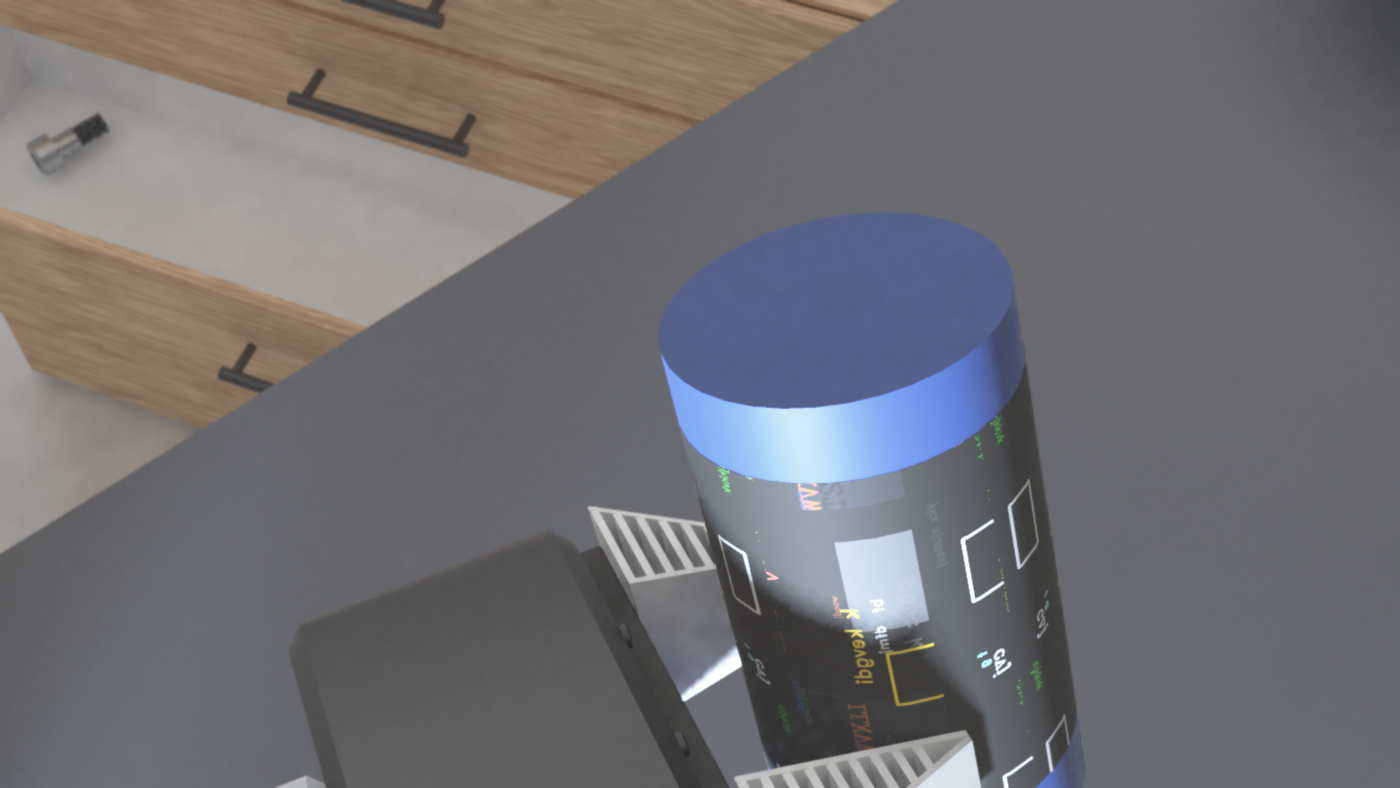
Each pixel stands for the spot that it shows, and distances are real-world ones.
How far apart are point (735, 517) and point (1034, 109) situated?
607 mm

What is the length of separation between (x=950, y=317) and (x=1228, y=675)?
18.58 inches

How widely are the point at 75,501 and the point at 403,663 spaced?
1.599 metres

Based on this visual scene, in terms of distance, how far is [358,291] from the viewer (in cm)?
169.5

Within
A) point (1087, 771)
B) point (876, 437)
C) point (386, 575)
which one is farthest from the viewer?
point (386, 575)

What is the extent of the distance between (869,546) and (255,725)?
0.482 meters

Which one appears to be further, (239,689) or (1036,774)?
(239,689)

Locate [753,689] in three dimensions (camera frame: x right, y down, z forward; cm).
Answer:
(1.0, 5.5, 39.4)

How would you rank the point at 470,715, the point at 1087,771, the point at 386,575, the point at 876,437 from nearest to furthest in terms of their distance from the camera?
the point at 876,437 < the point at 470,715 < the point at 1087,771 < the point at 386,575

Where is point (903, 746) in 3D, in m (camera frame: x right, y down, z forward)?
(0.036, 0.062, 0.372)

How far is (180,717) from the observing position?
786 millimetres

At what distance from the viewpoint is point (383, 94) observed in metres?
1.556

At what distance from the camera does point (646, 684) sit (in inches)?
15.26

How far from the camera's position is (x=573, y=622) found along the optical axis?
0.401m

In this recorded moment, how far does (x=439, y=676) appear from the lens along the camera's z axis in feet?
1.299

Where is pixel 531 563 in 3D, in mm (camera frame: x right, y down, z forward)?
(-33, 34, 419)

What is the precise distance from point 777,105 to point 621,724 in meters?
0.596

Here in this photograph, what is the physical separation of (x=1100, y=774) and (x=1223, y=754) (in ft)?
0.149

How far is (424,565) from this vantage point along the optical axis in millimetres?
818

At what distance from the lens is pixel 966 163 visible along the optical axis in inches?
36.12

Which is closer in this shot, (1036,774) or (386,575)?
(1036,774)

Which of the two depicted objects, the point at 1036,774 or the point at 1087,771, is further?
the point at 1087,771

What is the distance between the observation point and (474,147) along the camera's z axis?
156.6 centimetres
